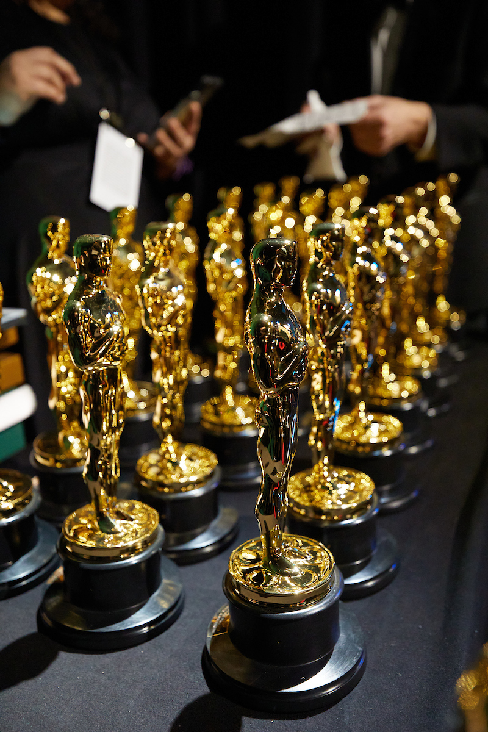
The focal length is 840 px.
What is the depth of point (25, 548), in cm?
79.4
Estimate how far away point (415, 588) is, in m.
0.769
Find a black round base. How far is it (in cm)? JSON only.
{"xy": [271, 677], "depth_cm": 65.5}
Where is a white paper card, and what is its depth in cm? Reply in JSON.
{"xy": [307, 123], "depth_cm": 124.5}
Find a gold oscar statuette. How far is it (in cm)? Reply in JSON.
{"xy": [276, 442], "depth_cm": 66.0}
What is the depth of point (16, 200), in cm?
113.9
